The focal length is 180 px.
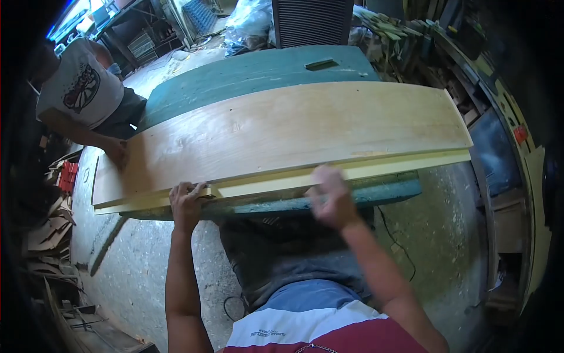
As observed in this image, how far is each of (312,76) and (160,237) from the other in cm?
157.5

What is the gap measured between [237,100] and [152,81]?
7.135 feet

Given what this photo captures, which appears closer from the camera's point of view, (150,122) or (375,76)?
(375,76)

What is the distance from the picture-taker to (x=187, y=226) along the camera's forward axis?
419mm

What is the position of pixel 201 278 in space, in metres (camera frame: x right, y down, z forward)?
(-0.576, 0.674, 1.084)

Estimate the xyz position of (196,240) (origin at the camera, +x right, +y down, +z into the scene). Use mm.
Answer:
(-616, 398, 1166)

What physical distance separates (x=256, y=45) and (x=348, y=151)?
2.087 metres

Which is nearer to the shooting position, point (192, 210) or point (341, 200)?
point (341, 200)

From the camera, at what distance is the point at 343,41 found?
97.3cm

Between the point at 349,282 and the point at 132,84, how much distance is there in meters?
3.476

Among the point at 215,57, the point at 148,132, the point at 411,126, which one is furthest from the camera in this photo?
the point at 215,57

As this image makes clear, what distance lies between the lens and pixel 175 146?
1.797 feet

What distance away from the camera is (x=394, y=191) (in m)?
0.475

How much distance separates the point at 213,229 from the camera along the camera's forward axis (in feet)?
3.903

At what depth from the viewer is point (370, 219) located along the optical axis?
609 millimetres

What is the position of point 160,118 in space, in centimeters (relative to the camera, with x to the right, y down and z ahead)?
(-58.0, -32.3, 67.8)

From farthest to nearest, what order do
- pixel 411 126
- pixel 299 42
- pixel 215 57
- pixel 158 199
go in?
pixel 215 57 > pixel 299 42 > pixel 158 199 > pixel 411 126

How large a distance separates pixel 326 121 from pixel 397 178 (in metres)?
0.289

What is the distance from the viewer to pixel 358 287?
44.4 cm

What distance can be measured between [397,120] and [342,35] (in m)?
0.969

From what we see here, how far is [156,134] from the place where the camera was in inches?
22.56

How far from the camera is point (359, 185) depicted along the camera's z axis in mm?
501

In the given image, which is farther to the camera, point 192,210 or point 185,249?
point 192,210
